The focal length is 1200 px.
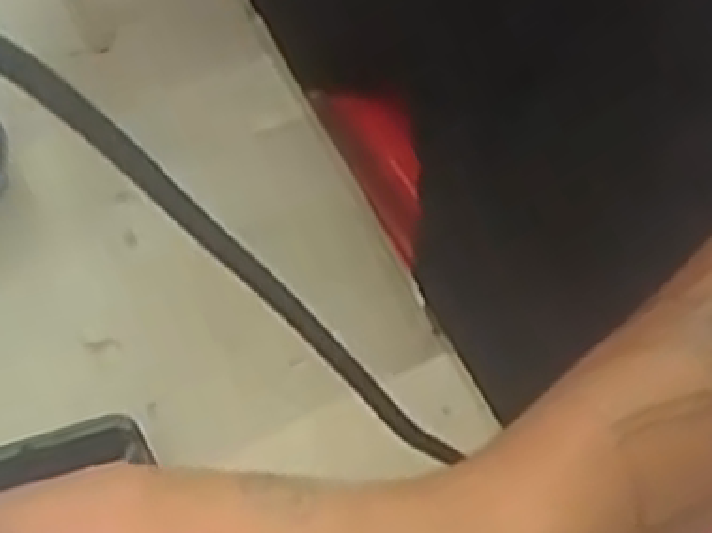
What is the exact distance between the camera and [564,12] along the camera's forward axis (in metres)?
0.695

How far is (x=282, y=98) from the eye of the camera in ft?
1.950

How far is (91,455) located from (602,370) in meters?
0.190

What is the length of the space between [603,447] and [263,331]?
23.1cm

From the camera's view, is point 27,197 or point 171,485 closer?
point 171,485

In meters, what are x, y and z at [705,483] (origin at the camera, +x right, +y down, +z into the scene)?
(0.094, 0.059, 0.317)

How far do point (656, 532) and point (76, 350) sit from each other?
0.952 ft

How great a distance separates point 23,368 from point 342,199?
15.3cm

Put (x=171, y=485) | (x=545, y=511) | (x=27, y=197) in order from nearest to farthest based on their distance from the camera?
(x=171, y=485) < (x=545, y=511) < (x=27, y=197)

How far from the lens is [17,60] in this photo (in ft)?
0.614

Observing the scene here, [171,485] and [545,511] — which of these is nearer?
[171,485]

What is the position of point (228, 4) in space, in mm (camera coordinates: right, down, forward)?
(-67, -141, 657)

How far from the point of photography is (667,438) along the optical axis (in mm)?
309

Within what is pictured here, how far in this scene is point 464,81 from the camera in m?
0.715

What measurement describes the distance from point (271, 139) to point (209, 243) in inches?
13.69

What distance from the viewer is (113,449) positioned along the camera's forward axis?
0.425 metres

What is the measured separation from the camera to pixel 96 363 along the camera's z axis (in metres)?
0.511

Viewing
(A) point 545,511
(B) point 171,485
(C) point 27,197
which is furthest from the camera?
(C) point 27,197

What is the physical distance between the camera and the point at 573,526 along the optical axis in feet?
0.922

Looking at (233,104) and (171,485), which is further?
(233,104)

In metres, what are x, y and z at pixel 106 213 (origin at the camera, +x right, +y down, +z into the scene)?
(-0.114, -0.025, 0.571)

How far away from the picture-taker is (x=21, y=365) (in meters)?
0.520

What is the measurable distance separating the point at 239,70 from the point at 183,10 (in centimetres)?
6.6
